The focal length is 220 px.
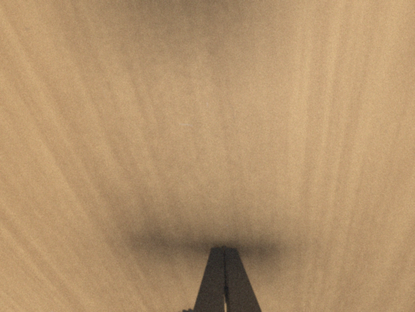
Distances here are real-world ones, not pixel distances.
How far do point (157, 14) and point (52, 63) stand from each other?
48 millimetres

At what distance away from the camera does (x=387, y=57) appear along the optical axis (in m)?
0.081

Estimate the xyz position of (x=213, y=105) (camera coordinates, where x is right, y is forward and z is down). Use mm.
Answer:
(2, 93, -22)

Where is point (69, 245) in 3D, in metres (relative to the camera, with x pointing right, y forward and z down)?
(-0.091, 0.145, 0.059)

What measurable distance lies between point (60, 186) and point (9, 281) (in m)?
0.120

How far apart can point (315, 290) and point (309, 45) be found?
162 millimetres

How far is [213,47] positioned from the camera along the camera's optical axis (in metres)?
0.082

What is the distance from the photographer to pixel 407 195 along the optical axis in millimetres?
112

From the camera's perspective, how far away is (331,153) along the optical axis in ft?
0.335

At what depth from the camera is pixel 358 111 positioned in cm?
9.2

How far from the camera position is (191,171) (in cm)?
11.1

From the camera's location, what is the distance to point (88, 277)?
0.163m

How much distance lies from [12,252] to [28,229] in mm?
33

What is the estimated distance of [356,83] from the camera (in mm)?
86

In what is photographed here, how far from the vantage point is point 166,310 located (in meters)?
0.181

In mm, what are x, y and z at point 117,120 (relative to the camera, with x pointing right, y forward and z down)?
(-41, 99, -16)

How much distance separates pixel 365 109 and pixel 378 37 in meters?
0.027
